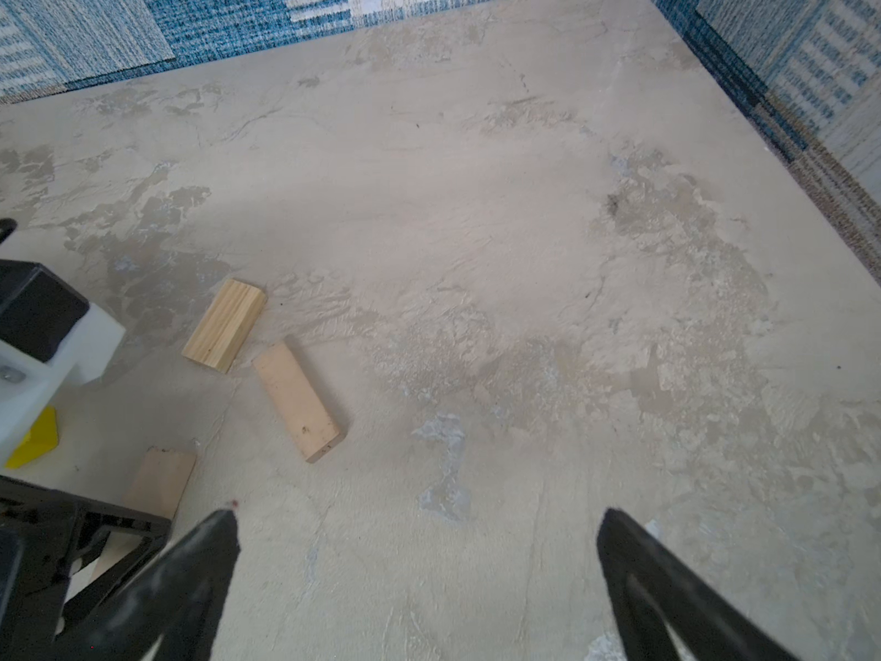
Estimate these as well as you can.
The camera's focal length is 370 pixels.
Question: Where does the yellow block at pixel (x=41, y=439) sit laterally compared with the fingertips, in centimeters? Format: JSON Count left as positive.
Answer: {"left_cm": 24.1}

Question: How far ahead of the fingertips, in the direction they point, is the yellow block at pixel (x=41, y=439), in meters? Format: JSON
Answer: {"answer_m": 0.124}

